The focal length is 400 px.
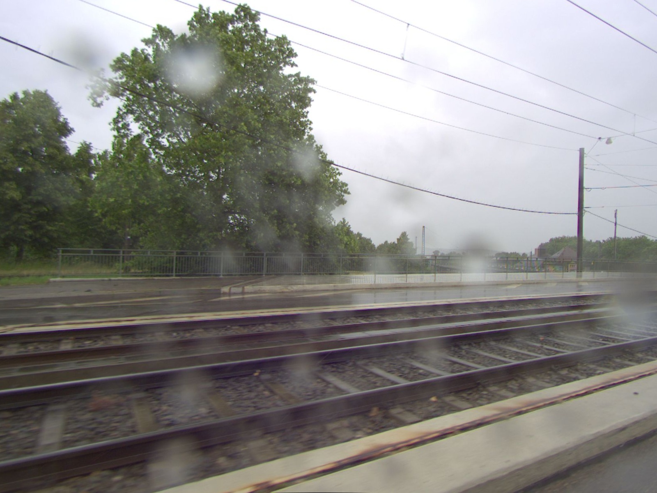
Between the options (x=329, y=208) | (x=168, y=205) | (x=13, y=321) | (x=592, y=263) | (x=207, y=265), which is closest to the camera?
(x=13, y=321)

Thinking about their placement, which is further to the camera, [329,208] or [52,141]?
[52,141]

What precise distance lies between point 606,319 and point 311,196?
635 inches

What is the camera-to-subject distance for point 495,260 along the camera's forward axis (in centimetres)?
3119

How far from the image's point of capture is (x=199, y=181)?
1990 centimetres

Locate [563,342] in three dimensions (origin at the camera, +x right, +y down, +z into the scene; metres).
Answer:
(3.88, 1.52, 6.74)

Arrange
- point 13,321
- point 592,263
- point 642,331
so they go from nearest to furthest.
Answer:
point 13,321 < point 642,331 < point 592,263

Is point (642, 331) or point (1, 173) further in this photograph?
point (1, 173)

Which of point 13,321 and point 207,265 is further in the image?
point 207,265

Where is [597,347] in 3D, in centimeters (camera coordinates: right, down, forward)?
(386, 139, 587)

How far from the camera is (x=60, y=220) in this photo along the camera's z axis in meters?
27.6

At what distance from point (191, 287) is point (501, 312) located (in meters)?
10.6

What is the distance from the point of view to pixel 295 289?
1725cm

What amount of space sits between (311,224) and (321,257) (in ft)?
11.2

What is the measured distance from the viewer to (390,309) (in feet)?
31.8

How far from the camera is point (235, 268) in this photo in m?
21.4

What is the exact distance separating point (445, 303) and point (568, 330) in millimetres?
3225

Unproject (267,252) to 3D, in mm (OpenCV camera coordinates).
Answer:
(-3433, 350, 22796)

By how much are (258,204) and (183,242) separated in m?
4.06

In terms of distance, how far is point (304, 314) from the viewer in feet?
27.9

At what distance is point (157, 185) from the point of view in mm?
16685

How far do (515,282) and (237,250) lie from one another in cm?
1726

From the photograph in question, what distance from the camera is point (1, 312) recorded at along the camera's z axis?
368 inches
